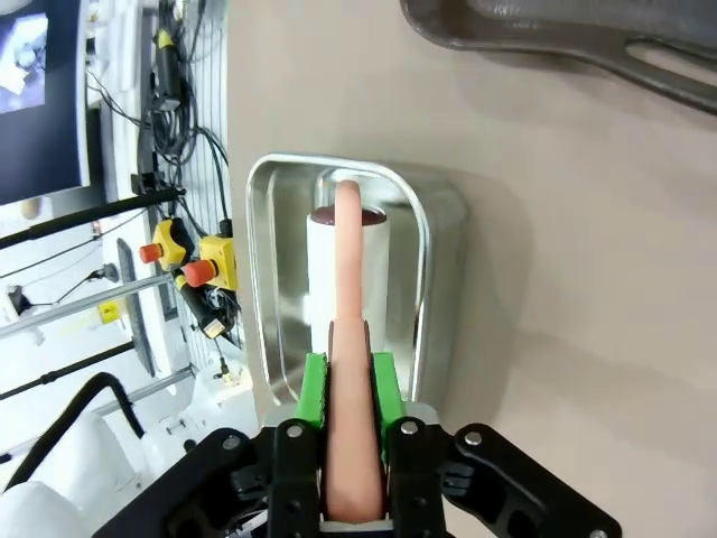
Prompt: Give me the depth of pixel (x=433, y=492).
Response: Approx. 83 millimetres

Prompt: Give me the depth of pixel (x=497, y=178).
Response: Approx. 188 millimetres

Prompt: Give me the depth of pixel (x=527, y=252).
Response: Approx. 188 millimetres

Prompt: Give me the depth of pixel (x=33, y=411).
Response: Approx. 1470 millimetres

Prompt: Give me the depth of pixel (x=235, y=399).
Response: Approx. 674 millimetres

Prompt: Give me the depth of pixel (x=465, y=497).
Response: Approx. 99 millimetres

